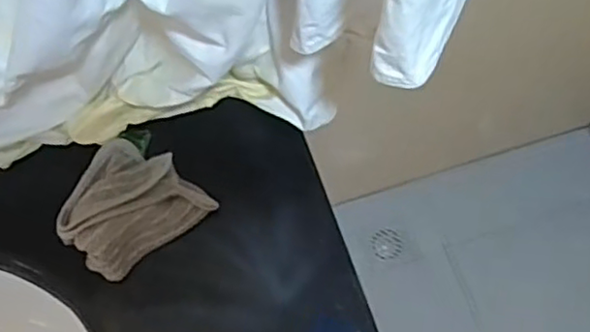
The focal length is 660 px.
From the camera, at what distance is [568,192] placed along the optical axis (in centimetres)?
152.8

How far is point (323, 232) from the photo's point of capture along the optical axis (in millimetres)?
615

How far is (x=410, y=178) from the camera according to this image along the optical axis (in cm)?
147.6

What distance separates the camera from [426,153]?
1.474 meters

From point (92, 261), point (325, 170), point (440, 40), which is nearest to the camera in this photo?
point (440, 40)

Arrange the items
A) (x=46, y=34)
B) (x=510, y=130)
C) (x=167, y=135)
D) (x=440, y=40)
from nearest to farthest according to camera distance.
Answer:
(x=440, y=40) < (x=46, y=34) < (x=167, y=135) < (x=510, y=130)

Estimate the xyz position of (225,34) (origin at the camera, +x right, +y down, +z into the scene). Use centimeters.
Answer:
(-4.6, -8.7, 43.1)

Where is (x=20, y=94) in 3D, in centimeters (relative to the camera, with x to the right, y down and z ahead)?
(-23.5, -6.2, 55.2)

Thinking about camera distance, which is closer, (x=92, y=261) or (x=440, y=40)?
(x=440, y=40)

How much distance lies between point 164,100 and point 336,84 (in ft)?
2.597

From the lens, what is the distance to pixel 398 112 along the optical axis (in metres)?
1.427

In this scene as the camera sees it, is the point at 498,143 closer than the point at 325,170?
No

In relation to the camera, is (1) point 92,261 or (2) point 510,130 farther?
(2) point 510,130

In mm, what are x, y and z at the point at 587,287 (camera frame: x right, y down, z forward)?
(666, 279, 1526)

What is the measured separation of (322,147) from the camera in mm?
1340

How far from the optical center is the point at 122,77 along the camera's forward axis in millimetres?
599

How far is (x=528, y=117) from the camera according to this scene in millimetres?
1492

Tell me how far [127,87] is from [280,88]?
141 millimetres

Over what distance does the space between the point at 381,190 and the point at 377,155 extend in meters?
0.084

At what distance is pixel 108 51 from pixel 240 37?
5.94 inches

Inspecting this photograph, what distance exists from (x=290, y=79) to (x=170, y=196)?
146mm

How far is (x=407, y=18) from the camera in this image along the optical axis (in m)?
0.327

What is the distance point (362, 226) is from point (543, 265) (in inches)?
18.00
